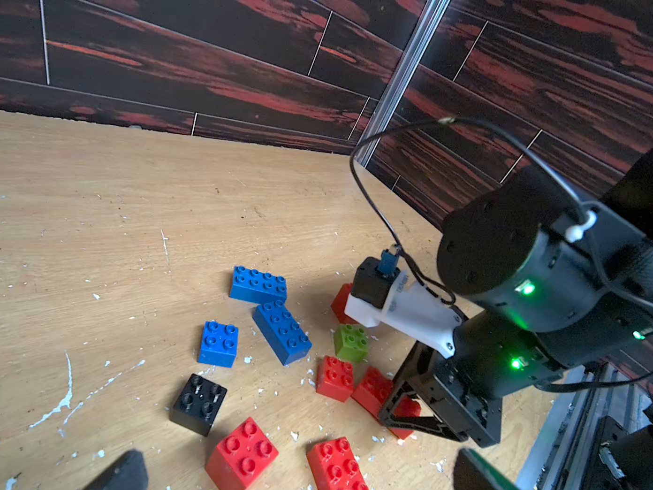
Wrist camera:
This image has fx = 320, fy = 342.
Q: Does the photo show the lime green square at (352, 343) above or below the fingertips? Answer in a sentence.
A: The lime green square at (352, 343) appears above the fingertips in the photo.
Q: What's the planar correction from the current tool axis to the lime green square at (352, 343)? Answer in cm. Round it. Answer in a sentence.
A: In the end effector's frame, pointing the fingers straight at the lime green square at (352, 343) calls for a shift of 7 centimetres right and 12 centimetres down.
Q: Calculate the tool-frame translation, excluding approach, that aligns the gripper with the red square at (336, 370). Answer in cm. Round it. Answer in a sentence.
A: To center the red square at (336, 370) on the tool axis, the gripper moves 5 centimetres right and 12 centimetres down.
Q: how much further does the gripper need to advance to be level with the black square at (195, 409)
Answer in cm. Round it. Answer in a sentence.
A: The approach-axis offset between the TCP and the black square at (195, 409) is 11 centimetres.
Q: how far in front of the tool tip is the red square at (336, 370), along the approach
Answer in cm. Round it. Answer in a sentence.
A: Depth-wise, along the approach, the red square at (336, 370) lies in front of the fingers by 18 centimetres.
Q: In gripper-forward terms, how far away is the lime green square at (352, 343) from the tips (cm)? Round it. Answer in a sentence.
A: Only counting the approach direction, the lime green square at (352, 343) is forward of the fingertip plane by 22 centimetres.
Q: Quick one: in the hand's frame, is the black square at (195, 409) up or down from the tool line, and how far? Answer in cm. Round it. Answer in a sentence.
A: The gripper's vertical error to the black square at (195, 409), expressed in its own frame, is 9 centimetres down.
